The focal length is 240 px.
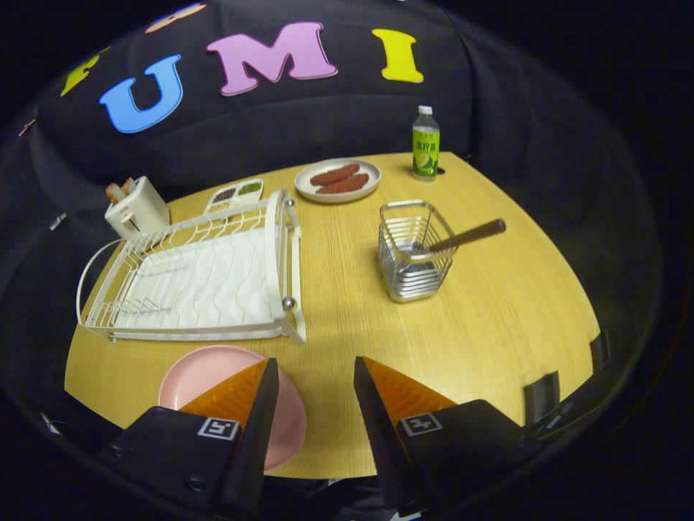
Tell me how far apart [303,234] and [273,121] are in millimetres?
467

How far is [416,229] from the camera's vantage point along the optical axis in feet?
1.085

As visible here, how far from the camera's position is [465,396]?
19.6cm

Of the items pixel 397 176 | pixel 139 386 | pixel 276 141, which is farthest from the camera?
pixel 276 141

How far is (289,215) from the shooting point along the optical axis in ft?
1.273

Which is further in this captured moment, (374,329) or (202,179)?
(202,179)

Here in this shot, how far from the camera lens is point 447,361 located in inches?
9.02

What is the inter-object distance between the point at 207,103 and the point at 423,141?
1.948 feet

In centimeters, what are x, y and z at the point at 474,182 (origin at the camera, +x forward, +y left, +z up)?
(50.2, -32.5, 22.2)

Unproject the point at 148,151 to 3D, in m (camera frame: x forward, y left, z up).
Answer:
(0.470, 0.605, 0.415)

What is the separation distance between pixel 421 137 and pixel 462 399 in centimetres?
52.1

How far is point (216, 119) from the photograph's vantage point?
49.3 cm

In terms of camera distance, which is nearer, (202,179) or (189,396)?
(189,396)

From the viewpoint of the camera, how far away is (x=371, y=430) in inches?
3.21

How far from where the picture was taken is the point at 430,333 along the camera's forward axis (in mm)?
257

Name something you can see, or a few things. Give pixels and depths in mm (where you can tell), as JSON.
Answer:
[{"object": "wire basket", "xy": [413, 253]}, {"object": "white toaster", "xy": [136, 208], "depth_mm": 359}, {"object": "wooden table", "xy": [498, 318], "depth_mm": 260}, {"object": "pink plate", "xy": [205, 372], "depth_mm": 232}, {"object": "white dish rack", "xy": [209, 278], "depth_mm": 336}, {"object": "green-labelled bottle", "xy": [425, 143], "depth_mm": 430}]

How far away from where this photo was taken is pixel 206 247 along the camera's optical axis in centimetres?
39.4

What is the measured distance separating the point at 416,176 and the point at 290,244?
0.349 meters
